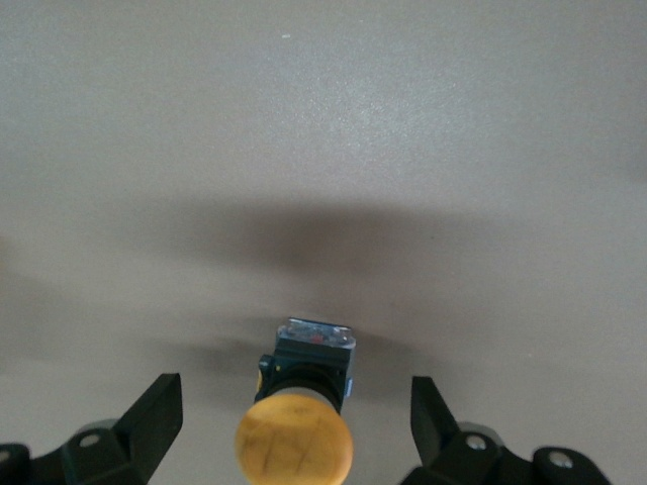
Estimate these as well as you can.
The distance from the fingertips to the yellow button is 4.3 cm.
